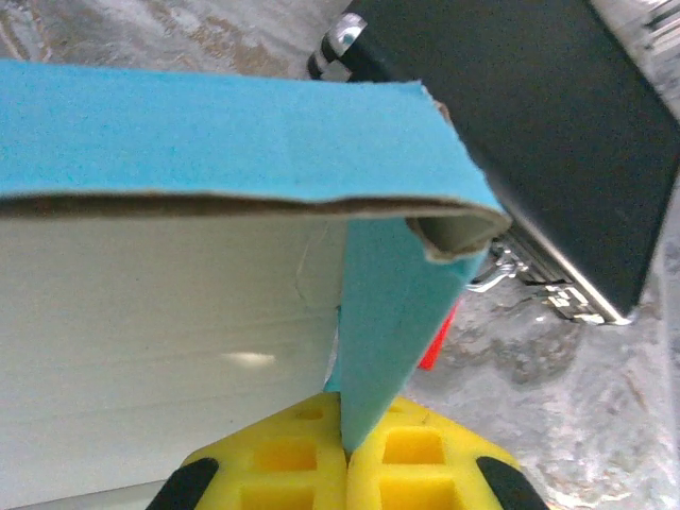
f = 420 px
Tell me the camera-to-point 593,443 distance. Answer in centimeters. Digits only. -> 36.6
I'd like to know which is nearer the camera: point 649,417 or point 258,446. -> point 258,446
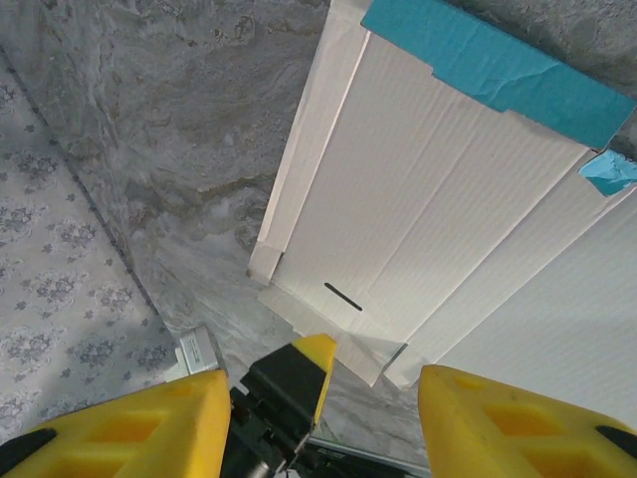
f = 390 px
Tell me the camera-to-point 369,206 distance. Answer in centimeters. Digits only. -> 28.5
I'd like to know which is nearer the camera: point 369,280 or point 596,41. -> point 596,41
